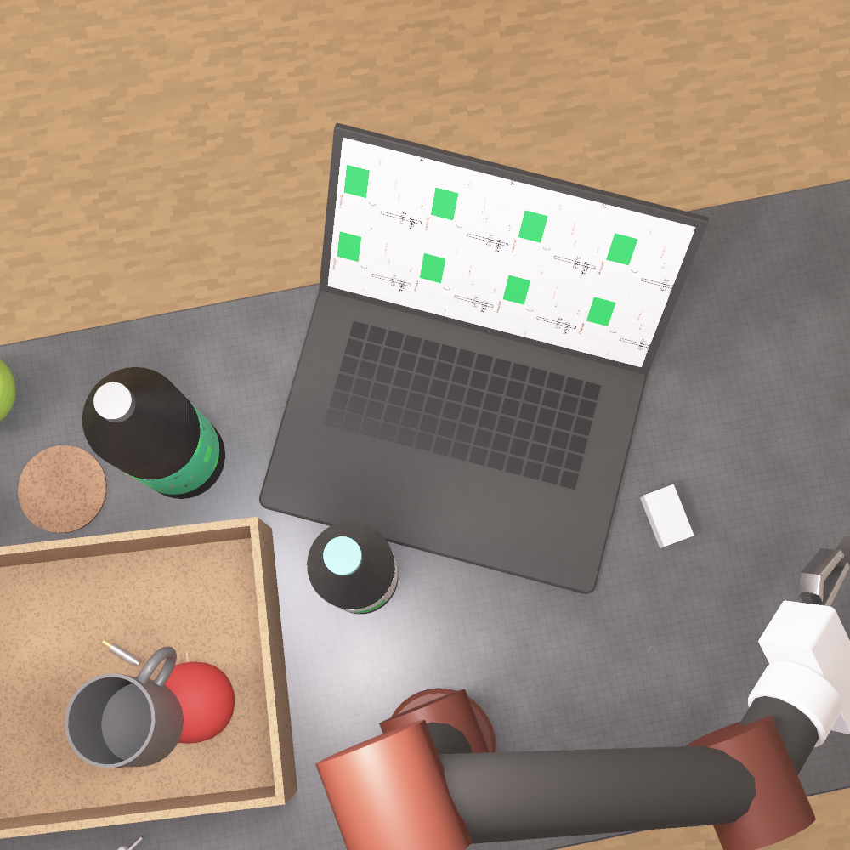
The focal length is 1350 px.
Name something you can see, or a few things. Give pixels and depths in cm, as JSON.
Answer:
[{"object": "plug", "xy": [121, 653], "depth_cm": 133.5}, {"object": "laptop", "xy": [476, 357], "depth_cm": 138.4}]

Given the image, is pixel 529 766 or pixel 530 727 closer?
pixel 529 766

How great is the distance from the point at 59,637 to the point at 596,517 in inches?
21.72

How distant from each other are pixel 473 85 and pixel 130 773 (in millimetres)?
1491

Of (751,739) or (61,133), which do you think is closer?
(751,739)

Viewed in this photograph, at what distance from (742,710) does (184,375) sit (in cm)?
65.9

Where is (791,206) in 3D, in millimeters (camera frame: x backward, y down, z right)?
(-1423, -231, 387)

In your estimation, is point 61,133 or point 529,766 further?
point 61,133

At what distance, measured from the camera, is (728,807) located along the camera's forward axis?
1.09 meters

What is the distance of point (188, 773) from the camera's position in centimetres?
132.5

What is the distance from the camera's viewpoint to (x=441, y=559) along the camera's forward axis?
1362 millimetres

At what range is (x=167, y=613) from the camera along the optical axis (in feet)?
4.43

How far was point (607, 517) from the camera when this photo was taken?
4.452ft

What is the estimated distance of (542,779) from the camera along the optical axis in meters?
0.99

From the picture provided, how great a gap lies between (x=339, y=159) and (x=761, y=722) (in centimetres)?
62.9

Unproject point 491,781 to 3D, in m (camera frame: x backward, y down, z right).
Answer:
(-0.964, 0.255, 0.048)

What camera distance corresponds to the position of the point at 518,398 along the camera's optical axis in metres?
1.38

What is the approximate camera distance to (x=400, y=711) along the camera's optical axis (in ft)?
4.28
